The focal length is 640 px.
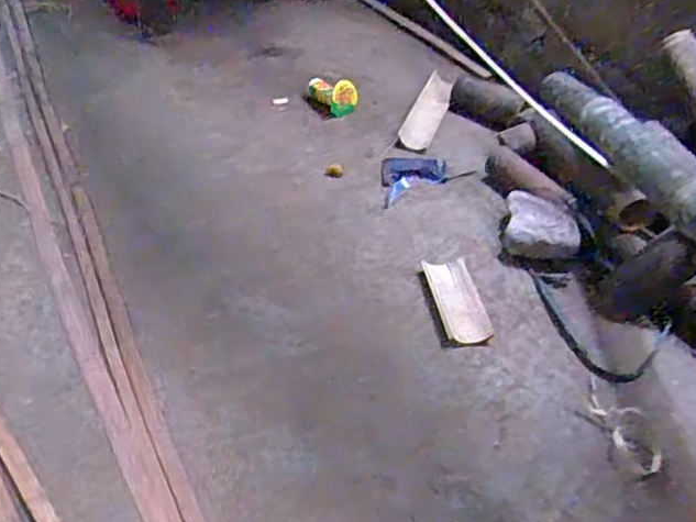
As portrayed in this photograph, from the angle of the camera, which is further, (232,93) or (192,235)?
(232,93)

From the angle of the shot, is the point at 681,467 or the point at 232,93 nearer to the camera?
the point at 681,467

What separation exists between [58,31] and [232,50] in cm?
45.2

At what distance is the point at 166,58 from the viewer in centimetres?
154.1

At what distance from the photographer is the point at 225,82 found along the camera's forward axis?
1.49m

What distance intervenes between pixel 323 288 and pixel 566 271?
15.03 inches

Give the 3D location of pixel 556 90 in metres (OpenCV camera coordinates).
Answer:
(0.419, -0.344, 1.313)

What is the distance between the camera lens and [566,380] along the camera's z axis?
89.7 centimetres

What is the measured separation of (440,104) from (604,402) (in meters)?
0.76

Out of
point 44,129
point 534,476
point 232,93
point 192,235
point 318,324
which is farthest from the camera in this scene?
point 232,93

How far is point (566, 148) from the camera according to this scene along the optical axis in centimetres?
111.7

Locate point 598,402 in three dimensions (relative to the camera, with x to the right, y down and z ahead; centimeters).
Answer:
(32.8, 18.6, 86.6)

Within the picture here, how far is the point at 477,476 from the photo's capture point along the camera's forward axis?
31.25 inches

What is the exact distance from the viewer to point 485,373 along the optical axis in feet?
2.97

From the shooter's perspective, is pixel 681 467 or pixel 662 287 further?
pixel 662 287

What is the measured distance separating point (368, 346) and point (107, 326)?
37.4 cm

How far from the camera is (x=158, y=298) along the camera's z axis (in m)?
0.96

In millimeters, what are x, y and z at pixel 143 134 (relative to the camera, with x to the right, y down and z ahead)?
(-421, -260, 1297)

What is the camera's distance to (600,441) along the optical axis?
827mm

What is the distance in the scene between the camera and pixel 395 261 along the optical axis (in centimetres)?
108.1

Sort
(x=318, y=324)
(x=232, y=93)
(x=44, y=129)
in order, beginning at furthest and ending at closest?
(x=232, y=93) > (x=44, y=129) > (x=318, y=324)

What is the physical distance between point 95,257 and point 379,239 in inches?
18.74

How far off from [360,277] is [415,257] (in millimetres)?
98
